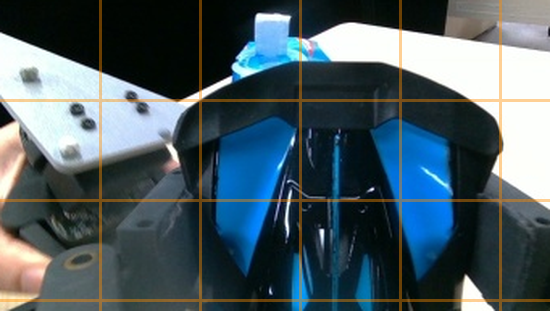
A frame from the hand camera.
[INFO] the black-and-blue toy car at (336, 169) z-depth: 7.3 cm
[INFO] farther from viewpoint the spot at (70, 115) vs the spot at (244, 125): The spot at (70, 115)
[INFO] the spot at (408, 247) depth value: 7.2 cm
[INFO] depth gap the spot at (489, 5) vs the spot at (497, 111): 119.0 cm
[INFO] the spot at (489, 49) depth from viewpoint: 42.8 cm
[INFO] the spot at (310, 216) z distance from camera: 7.6 cm
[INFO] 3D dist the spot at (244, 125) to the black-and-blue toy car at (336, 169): 2.1 cm
